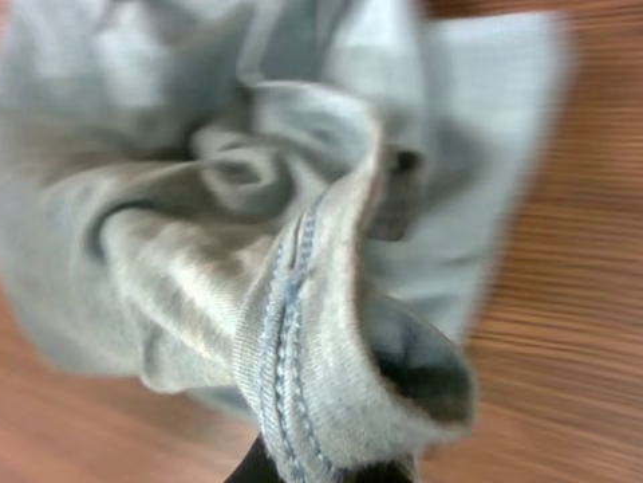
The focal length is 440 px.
The scene depth at point 79,103 is 7.3 inches.
For point 276,24 versus point 591,213, the deeper object is point 276,24.
Measured from the camera, point 614,183 is 5.3 inches away.
Point 545,82 has a depth from the camera of 5.3 inches.
